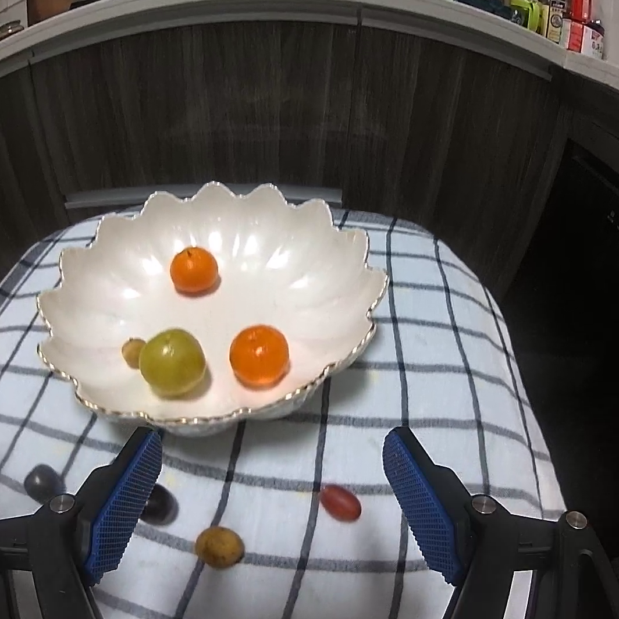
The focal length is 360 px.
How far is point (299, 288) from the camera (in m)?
0.344
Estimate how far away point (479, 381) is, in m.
0.270
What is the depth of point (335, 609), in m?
0.164
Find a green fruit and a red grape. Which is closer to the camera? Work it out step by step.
Green fruit: pixel (173, 362), depth ≈ 23.9 cm
Red grape: pixel (340, 502), depth ≈ 20.1 cm
Depths: 20.1 < 23.9
Closer to the camera: red grape
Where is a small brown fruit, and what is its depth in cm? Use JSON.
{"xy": [132, 351], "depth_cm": 27.2}
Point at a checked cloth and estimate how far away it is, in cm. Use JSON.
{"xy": [442, 397], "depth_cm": 26.3}
